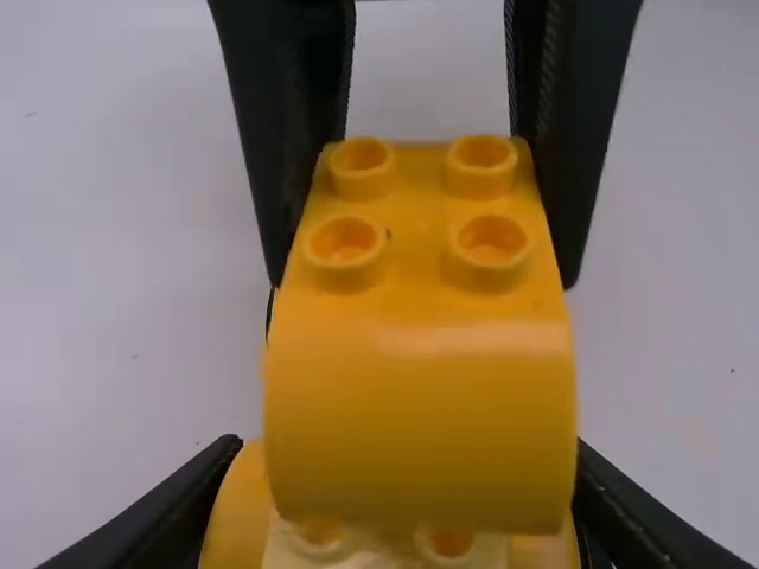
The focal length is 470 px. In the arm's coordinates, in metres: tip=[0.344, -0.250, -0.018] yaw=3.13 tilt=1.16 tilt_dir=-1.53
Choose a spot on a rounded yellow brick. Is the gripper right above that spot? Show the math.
Rounded yellow brick: at (415, 404)
Going straight down, the gripper lands at: (392, 457)
Offset right in the image: about 0.007 m
Offset up in the image: about -0.013 m, after correcting for the viewing angle (in raw pixels, the point is above the landing spot)
Image right, in the arm's axes = (cos(yaw), sin(yaw)) = (cos(3.13), sin(3.13)) = (-1.000, 0.012)
Image up, in the arm's axes = (-sin(yaw), cos(yaw)) = (-0.012, -1.000)
Move = offset right * image right + offset up * image up = 0.007 * (-1.000, 0.012) + (-0.013) * (-0.012, -1.000) = (-0.007, 0.013) m
Target = tip + move = (0.344, -0.250) + (-0.007, 0.013) = (0.337, -0.237) m
Length of the move = sqrt((-0.007)^2 + 0.013^2) = 0.015 m
Lined up (within 0.02 m)? 0.015 < 0.02, so yes
